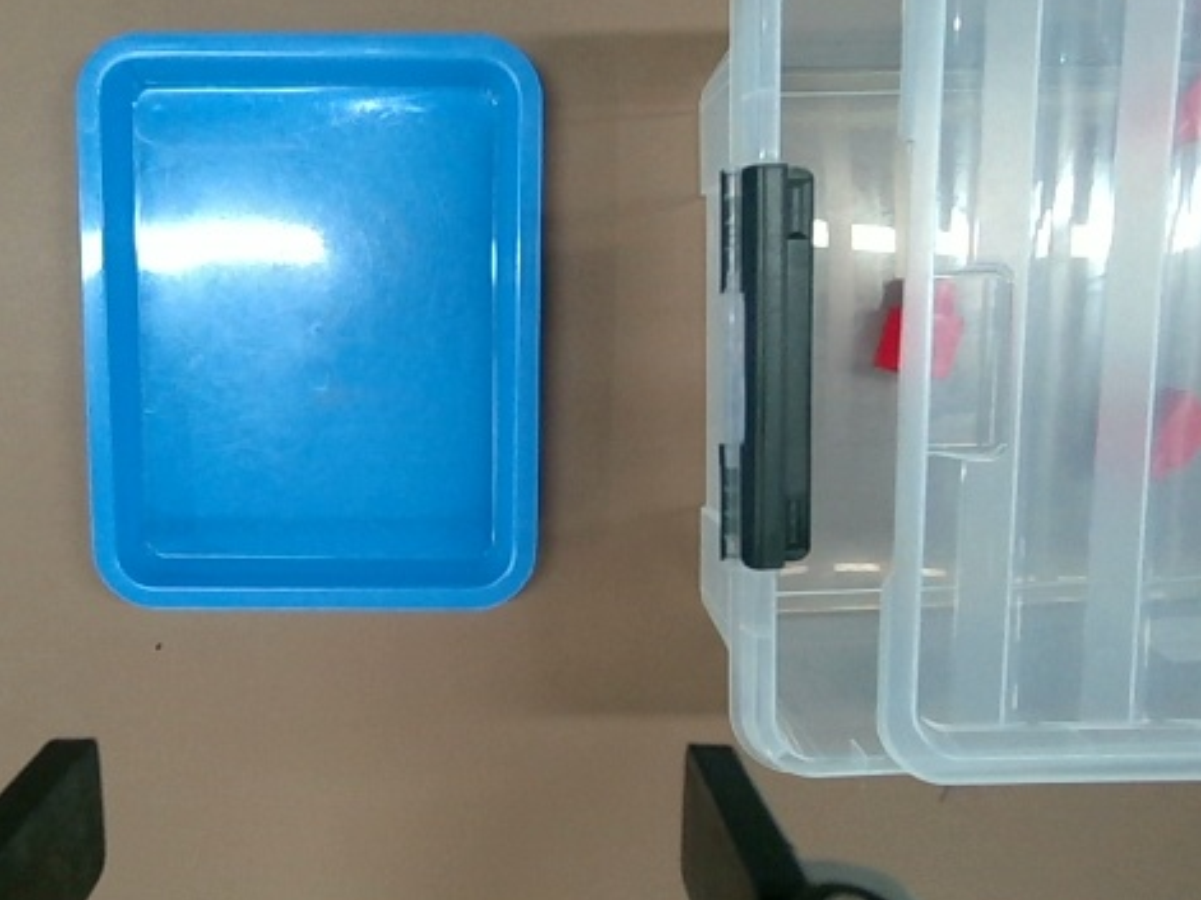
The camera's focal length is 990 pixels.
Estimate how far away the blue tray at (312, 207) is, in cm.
57.4
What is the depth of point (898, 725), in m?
0.451
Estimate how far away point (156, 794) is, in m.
0.637
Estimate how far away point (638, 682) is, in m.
0.634
